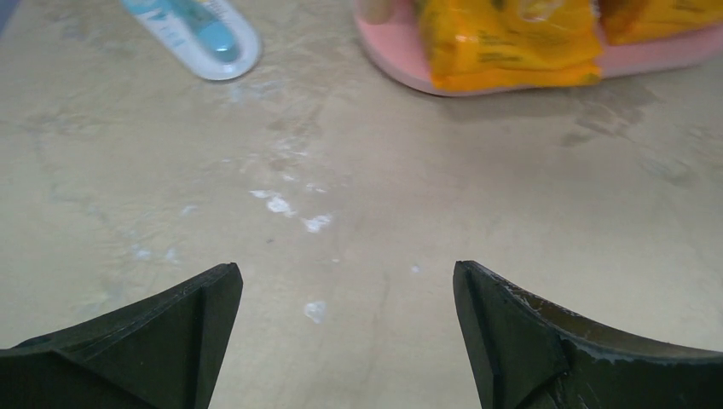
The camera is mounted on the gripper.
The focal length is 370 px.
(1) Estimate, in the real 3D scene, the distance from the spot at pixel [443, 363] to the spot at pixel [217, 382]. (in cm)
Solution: 16.7 cm
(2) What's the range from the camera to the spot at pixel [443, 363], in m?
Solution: 0.275 m
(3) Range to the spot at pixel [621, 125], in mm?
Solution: 343 mm
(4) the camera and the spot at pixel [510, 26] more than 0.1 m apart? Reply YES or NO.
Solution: YES
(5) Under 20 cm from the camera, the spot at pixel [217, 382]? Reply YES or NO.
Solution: NO
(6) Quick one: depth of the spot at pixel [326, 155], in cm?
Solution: 31.7 cm
